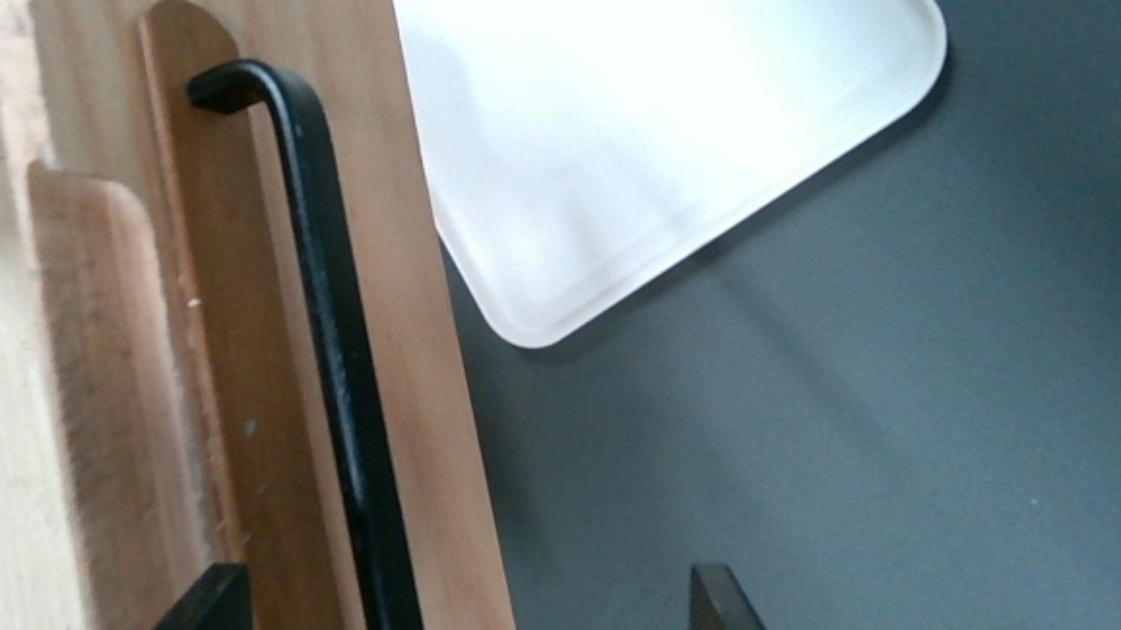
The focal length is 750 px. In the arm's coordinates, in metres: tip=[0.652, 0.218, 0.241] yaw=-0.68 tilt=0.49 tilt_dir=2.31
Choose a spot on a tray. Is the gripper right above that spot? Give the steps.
Tray: at (648, 41)
Where the gripper would land: (729, 394)
Offset right in the picture ≈ -0.040 m
Offset up in the picture ≈ 0.185 m
Picture right, in the arm's axes = (cos(yaw), sin(yaw)) = (cos(-0.68), sin(-0.68)) = (0.778, -0.629)
Picture up, in the arm's axes = (-sin(yaw), cos(yaw)) = (0.629, 0.778)
Move = offset right × picture right + offset up × picture up = -0.040 × (0.778, -0.629) + 0.185 × (0.629, 0.778) = (0.085, 0.169) m
Target = tip + move = (0.652, 0.218) + (0.085, 0.169) = (0.737, 0.387) m
Distance to move = √(0.085² + 0.169²) = 0.189 m
Lined up (within 0.02 m)? 0.189 ≥ 0.02, so no
